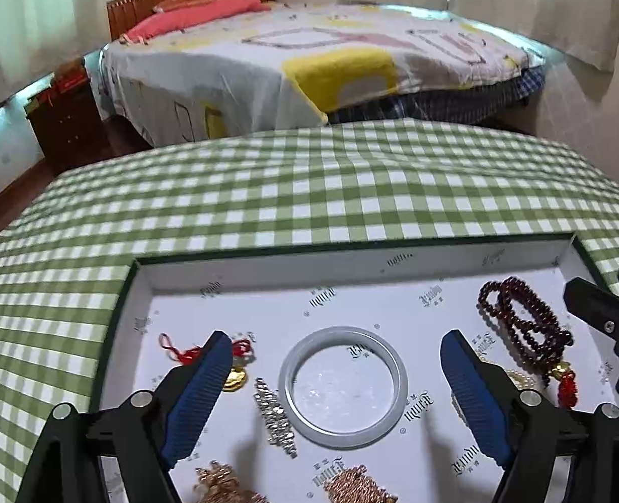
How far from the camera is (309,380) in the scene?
16.2 centimetres

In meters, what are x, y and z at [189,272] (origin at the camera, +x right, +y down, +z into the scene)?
(-0.079, 0.014, 0.194)

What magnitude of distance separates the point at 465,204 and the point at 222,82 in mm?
436

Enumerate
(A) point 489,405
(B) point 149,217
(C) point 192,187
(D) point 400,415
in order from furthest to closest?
(C) point 192,187
(B) point 149,217
(D) point 400,415
(A) point 489,405

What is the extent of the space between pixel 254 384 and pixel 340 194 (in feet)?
0.554

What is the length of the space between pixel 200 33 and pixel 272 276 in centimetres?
112.7

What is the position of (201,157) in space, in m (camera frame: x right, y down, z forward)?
(-0.126, -0.108, 0.334)

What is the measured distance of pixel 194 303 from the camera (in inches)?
7.86

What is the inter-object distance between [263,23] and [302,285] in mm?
972

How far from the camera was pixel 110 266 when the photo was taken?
9.10 inches

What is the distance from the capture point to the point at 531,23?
2.710ft

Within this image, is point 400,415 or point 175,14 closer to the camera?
point 400,415

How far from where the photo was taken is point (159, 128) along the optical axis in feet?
2.839

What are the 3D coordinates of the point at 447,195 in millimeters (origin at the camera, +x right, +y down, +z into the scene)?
(122, -51, 255)

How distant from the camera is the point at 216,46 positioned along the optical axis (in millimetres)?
520

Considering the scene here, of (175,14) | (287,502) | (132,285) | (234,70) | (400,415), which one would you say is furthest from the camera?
(175,14)

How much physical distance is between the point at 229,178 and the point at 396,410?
0.250 m

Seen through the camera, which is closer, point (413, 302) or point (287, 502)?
point (287, 502)

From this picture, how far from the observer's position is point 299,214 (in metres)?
0.256

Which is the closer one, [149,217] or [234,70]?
[149,217]

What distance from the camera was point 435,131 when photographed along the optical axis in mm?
383

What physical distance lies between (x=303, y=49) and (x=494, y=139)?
340mm

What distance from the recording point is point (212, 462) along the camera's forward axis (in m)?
0.129
